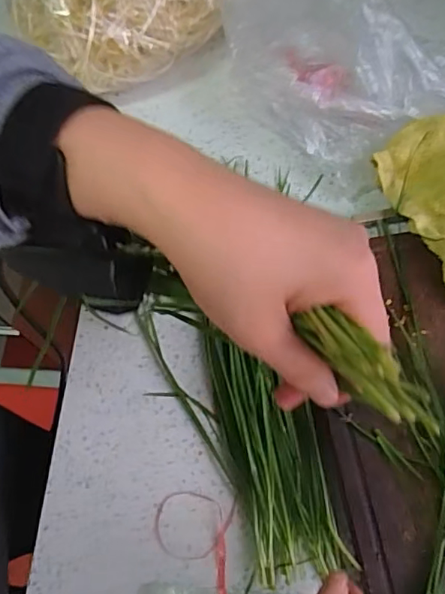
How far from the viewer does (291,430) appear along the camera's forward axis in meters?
0.431

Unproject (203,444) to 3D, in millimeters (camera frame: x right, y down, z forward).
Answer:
(-15, 122, 440)

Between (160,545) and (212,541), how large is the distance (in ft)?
0.134

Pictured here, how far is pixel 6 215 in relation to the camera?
0.233 m

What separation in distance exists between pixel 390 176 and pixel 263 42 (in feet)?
0.569

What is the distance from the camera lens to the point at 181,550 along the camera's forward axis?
410 mm

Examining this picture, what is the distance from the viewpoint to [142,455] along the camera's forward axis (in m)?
0.438

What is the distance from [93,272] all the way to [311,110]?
0.327 m

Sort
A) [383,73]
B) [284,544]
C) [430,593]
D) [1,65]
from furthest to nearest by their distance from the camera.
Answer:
1. [383,73]
2. [284,544]
3. [430,593]
4. [1,65]

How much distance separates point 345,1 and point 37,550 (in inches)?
20.78

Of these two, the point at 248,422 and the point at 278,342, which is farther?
the point at 248,422

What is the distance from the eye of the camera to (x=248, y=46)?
0.514 m

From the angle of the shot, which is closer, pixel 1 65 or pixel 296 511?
pixel 1 65

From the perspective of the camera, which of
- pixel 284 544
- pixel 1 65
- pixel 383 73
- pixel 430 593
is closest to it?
pixel 1 65

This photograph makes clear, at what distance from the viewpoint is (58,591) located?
0.399 metres

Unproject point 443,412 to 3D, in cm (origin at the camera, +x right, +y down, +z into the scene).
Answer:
(17.9, 9.3, 41.8)

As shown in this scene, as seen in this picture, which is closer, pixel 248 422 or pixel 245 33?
pixel 248 422

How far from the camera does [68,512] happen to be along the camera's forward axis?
423 millimetres

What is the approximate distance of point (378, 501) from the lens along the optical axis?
0.399 metres

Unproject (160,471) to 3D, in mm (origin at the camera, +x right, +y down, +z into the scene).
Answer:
(-50, 142, 433)

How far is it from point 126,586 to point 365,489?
19.6 centimetres

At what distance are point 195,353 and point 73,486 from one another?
0.146 metres

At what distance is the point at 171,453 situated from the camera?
43.8cm
